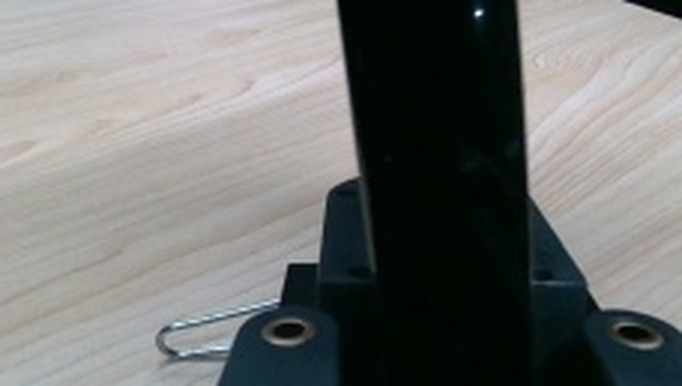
Query: Is the distance from the camera to pixel (671, 195) greater than the distance to pixel (408, 327)? Return a boolean.
Result: true
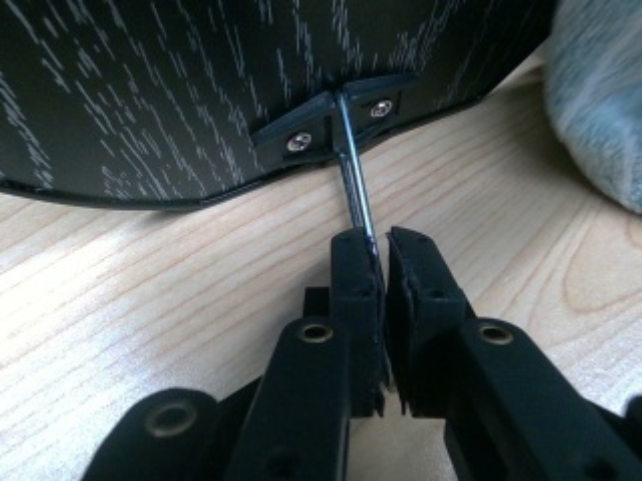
Query: Is the distance from the camera to pixel (432, 261) greater than the distance to pixel (408, 221)? Return a boolean.
Result: false
